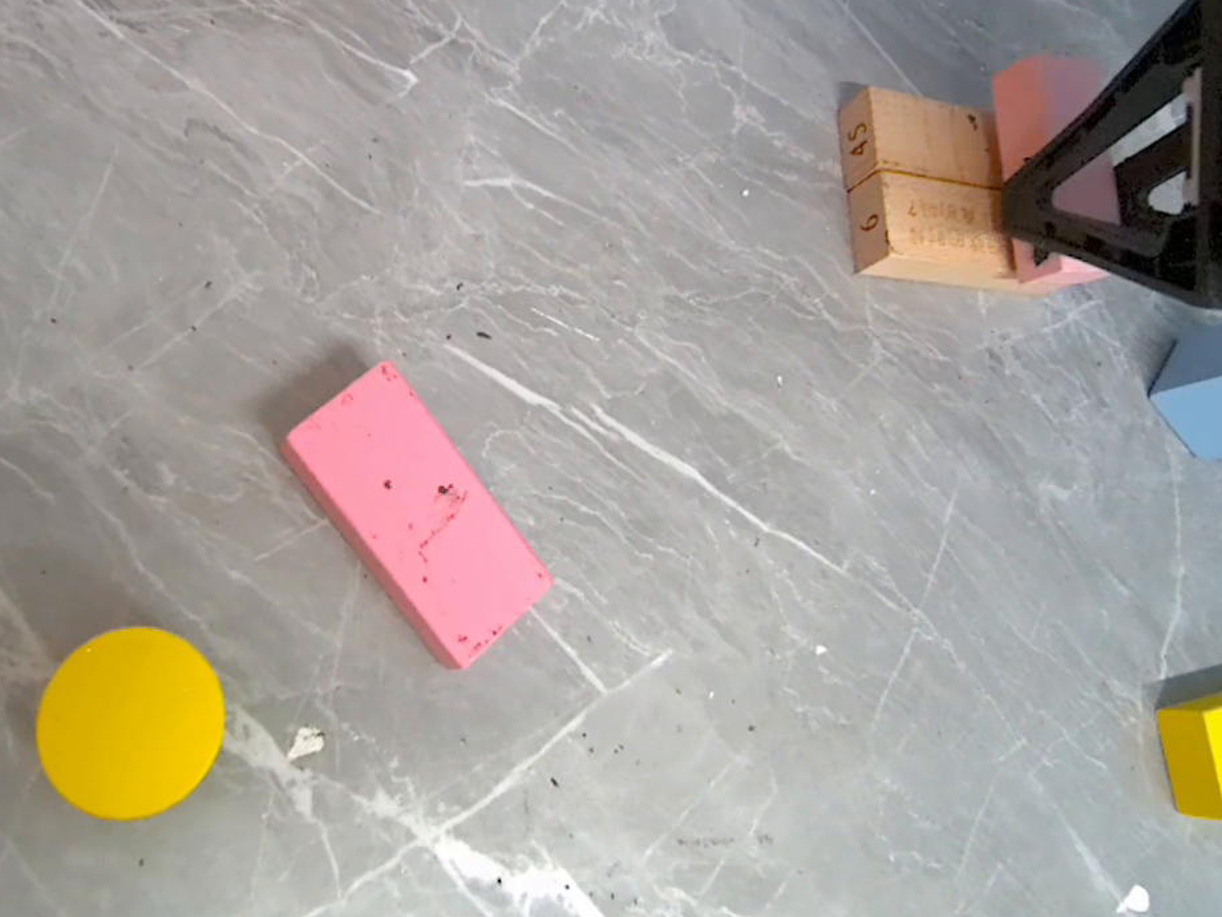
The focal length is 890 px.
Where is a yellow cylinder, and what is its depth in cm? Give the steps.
Position in the image: (133, 720)
Edges: (66, 659), (194, 788)
Size in pixels = √((194 − 66)² + (788 − 659)²) = 182 px
Real size ≈ 3.0 cm
Distance from the camera = focal length × real size / size in pixels = 890 × 3.0 / 182 = 14.7 cm
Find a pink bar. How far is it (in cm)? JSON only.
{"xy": [1043, 102], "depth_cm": 26.4}
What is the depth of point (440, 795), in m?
0.200
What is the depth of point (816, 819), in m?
0.232
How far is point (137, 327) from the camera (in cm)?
19.4
